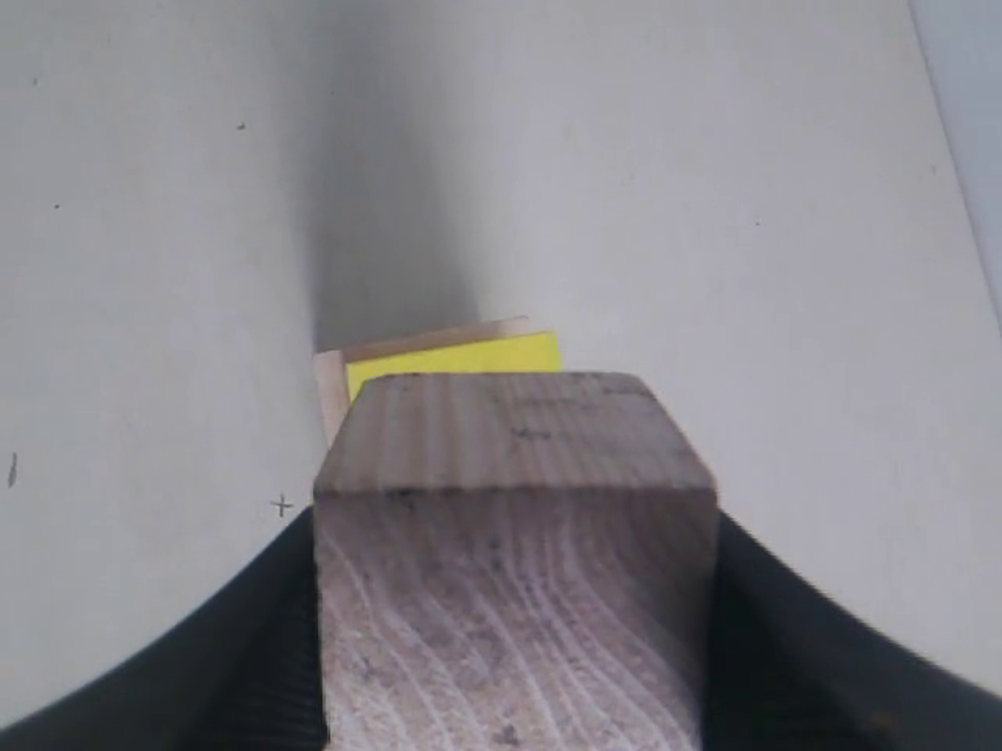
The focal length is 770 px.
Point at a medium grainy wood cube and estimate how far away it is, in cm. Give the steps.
Pixel: (517, 523)
Opposite edges: (317, 561), (714, 561)
Apparent span = 714 − 317 = 397 px
True span ≈ 4.6 cm
Distance from the camera = focal length × true span ÷ apparent span = 770 × 4.6 ÷ 397 = 8.9 cm
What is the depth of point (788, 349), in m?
0.402
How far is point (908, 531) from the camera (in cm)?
40.3
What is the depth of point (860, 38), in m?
0.439
